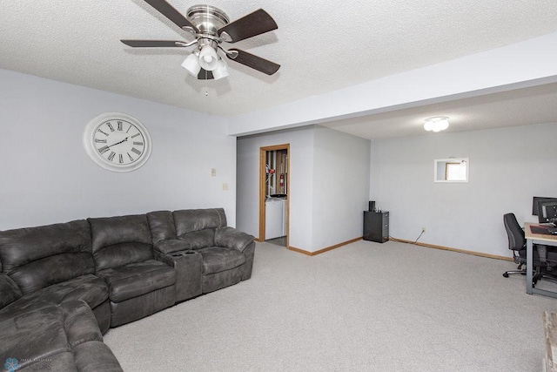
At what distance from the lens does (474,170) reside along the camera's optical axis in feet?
16.1

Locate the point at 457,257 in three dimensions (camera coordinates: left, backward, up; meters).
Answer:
(-3.23, -4.68, -1.29)

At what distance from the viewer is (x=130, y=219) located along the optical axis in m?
3.12

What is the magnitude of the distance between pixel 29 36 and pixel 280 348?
10.2 feet

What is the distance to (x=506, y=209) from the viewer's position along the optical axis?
4.59 metres

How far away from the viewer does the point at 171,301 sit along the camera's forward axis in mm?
2719

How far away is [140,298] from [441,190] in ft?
18.0

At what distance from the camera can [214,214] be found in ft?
12.8

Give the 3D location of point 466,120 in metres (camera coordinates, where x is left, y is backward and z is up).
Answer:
(-2.96, -4.09, 1.03)

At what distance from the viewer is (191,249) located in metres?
3.31

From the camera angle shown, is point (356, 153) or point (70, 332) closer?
point (70, 332)

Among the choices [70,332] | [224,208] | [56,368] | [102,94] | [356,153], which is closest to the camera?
[56,368]

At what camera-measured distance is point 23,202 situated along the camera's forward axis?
272cm

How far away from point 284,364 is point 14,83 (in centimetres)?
371

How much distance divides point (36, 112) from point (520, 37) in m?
4.46

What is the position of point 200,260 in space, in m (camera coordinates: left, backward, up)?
(0.89, -2.97, -0.86)

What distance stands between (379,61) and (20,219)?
3.89 meters

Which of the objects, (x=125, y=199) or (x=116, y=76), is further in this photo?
(x=125, y=199)

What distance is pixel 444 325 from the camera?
8.16 ft

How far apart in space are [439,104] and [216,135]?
328cm

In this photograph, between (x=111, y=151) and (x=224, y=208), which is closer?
(x=111, y=151)

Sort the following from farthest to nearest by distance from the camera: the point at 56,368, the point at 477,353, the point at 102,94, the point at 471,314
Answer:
the point at 102,94 → the point at 471,314 → the point at 477,353 → the point at 56,368

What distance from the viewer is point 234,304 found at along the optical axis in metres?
2.84
